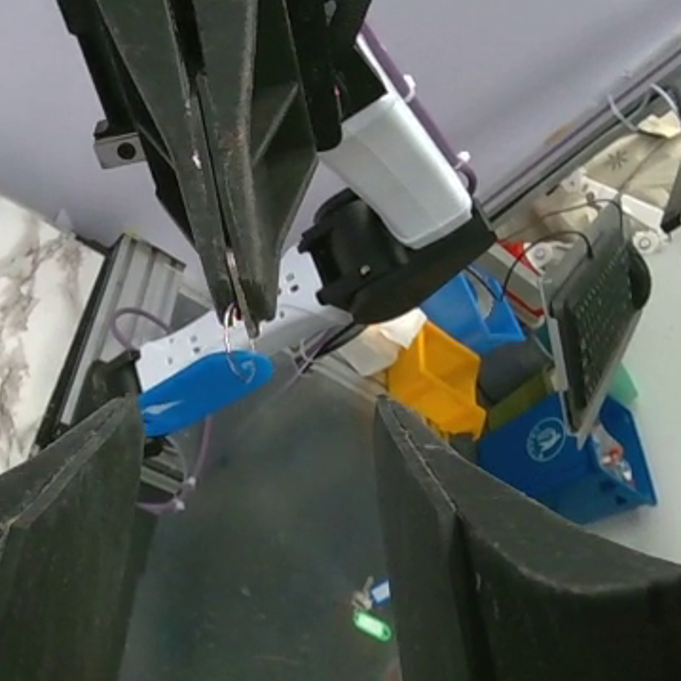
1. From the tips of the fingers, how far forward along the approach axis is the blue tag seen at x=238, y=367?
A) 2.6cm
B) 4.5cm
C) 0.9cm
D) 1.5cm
A
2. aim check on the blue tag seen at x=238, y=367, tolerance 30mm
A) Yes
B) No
A
